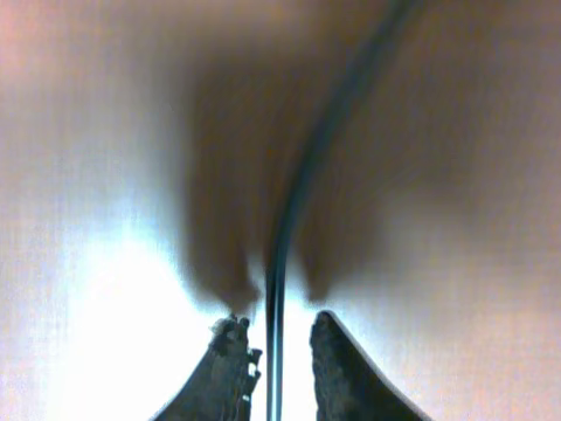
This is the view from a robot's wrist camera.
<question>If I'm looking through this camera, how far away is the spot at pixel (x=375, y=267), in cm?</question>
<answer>About 10.2 cm</answer>
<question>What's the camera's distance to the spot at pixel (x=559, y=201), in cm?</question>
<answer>About 10.0 cm</answer>
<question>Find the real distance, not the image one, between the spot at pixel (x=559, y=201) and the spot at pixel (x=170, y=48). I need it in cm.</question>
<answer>About 10.5 cm</answer>
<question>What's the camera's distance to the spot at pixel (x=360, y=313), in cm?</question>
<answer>About 10.5 cm</answer>
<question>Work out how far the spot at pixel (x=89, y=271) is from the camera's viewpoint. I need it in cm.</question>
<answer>About 10.0 cm</answer>
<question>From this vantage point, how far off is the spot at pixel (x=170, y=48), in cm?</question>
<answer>About 8.7 cm</answer>
